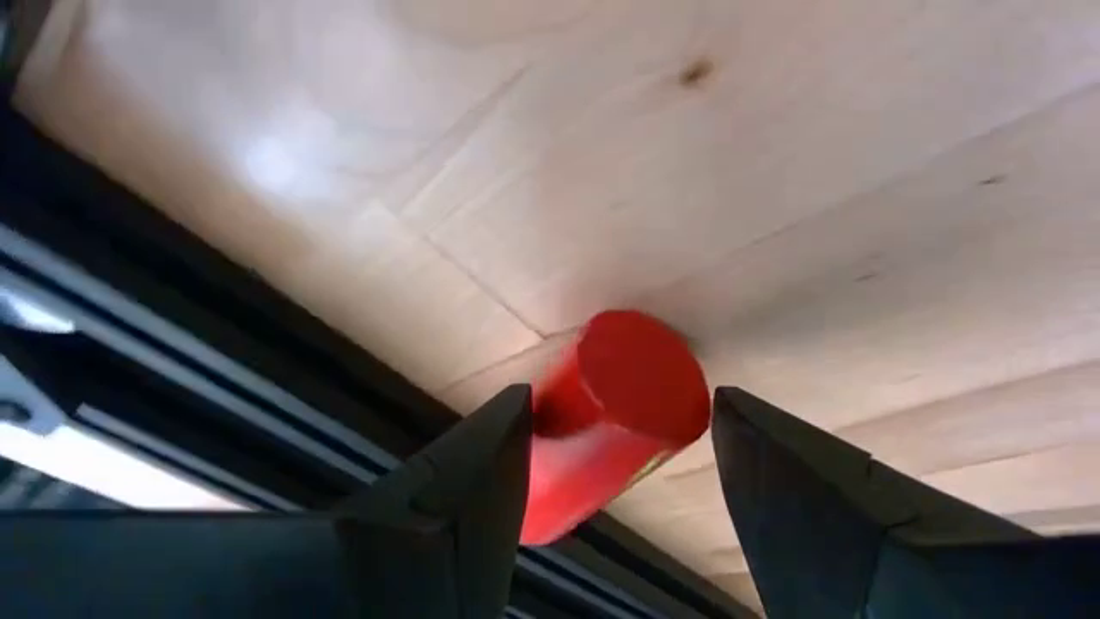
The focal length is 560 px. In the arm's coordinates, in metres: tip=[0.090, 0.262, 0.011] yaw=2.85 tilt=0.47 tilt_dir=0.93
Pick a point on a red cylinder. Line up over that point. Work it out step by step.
Red cylinder: at (617, 399)
Going straight down, the gripper lands at: (606, 412)
Gap right in the picture ≈ 0.002 m
Gap up in the picture ≈ 0.010 m
Picture right, in the arm's axes = (cos(yaw), sin(yaw)) = (cos(2.85), sin(2.85)) = (-0.958, 0.287)
Picture up, in the arm's axes = (-sin(yaw), cos(yaw)) = (-0.287, -0.958)
Move = gap right * picture right + gap up * picture up = 0.002 * (-0.958, 0.287) + 0.010 * (-0.287, -0.958) = (-0.005, -0.009) m
New position = tip + move = (0.090, 0.262) + (-0.005, -0.009) = (0.085, 0.253) m
Distance to move = sqrt((-0.005)^2 + (-0.009)^2) = 0.010 m
Lined up before moving (within 0.02 m)? 0.010 < 0.02, so yes
